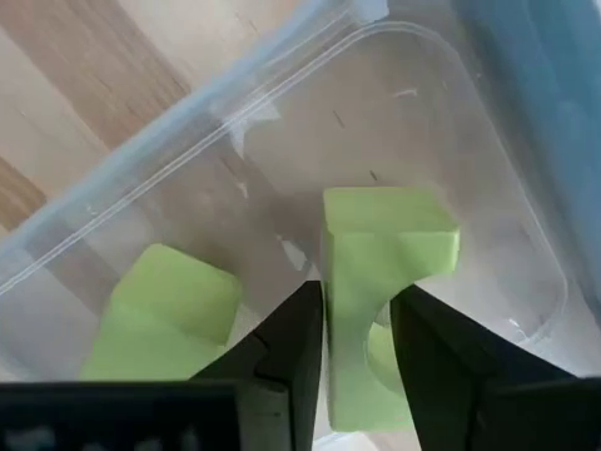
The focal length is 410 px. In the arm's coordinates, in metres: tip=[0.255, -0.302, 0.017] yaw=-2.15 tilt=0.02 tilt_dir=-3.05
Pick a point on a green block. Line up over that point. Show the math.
Green block: at (393, 231)
Going straight down, the gripper lands at: (362, 295)
Gap right in the picture ≈ 0.004 m
Gap up in the picture ≈ 0.024 m
Picture right, in the arm's axes = (cos(yaw), sin(yaw)) = (cos(-2.15), sin(-2.15)) = (-0.547, -0.837)
Picture up, in the arm's axes = (-sin(yaw), cos(yaw)) = (0.837, -0.547)
Move = gap right × picture right + gap up × picture up = 0.004 × (-0.547, -0.837) + 0.024 × (0.837, -0.547) = (0.018, -0.016) m
Goal = tip + move = (0.255, -0.302) + (0.018, -0.016) = (0.273, -0.318) m
Distance to move = √(0.018² + (-0.016)²) = 0.024 m
Lined up before the move (within 0.02 m)? 0.024 ≥ 0.02, so no
